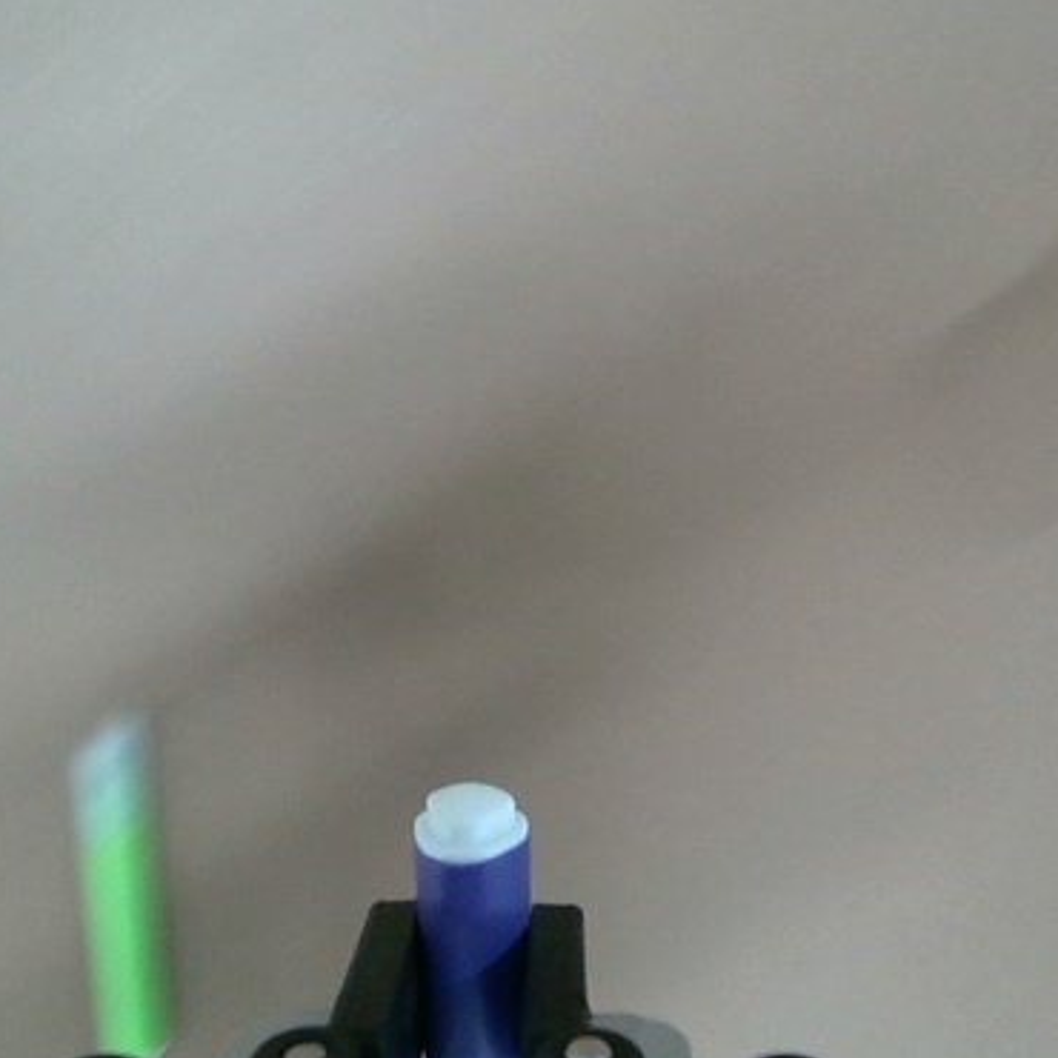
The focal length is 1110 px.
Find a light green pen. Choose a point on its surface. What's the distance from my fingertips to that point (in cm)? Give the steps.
Where the fingertips would meet: pixel (471, 969), depth ≈ 16.4 cm
Light green pen: pixel (110, 773), depth ≈ 36.0 cm
Ahead = object depth − fingertip depth = 36.0 − 16.4 = 19.6 cm
Right of the fingertips ≈ -13.0 cm
Down from the fingertips ≈ 1.1 cm
Straight-line distance = √(ahead² + right² + down²) = √(19.6² + (-13.0)² + 1.1²) = 23.5 cm
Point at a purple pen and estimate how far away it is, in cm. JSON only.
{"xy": [470, 830], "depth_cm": 14.3}
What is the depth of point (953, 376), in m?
0.381
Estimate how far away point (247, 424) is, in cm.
33.7
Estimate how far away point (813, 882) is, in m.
0.433
